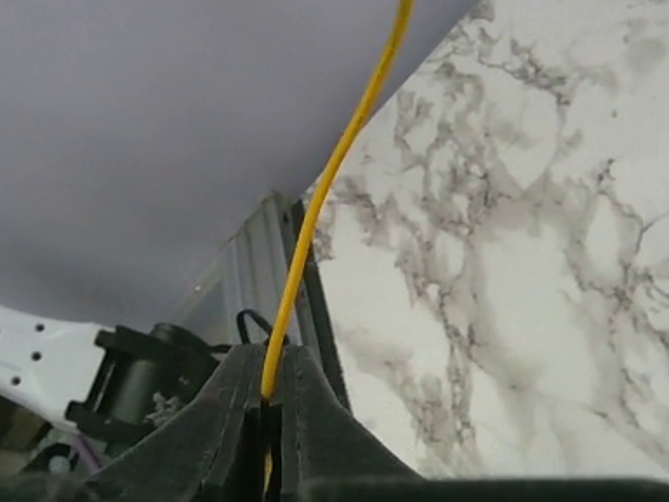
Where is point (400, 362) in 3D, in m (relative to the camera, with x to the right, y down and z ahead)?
(0.042, 0.072, 0.439)

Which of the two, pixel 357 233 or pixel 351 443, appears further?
pixel 357 233

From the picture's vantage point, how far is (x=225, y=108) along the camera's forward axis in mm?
643

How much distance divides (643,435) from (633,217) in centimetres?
11.4

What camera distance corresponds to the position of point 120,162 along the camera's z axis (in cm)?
66.0

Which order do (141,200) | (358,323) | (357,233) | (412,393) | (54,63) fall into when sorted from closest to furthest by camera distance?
(412,393) → (358,323) → (357,233) → (54,63) → (141,200)

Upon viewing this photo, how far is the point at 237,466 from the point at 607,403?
0.275 m

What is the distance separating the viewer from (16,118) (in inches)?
24.27

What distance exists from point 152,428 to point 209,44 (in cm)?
35.4

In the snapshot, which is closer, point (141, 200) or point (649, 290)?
point (649, 290)

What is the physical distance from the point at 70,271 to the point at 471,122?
46.1 centimetres

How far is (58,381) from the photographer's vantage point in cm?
39.5

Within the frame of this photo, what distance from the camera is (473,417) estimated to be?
1.221 ft

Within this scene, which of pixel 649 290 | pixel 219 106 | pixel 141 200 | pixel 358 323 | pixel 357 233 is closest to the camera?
pixel 649 290

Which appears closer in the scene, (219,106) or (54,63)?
(54,63)

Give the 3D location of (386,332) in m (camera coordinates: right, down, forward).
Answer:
(0.035, 0.055, 0.464)

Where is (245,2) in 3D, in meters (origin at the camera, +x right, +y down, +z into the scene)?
(-0.077, -0.214, 0.589)

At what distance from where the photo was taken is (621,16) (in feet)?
1.407

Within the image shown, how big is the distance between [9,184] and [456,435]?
504 millimetres

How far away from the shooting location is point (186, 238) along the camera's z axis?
0.724 metres

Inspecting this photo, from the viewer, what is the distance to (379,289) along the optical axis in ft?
1.612

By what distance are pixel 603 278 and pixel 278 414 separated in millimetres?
288

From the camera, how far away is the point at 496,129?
0.473 metres
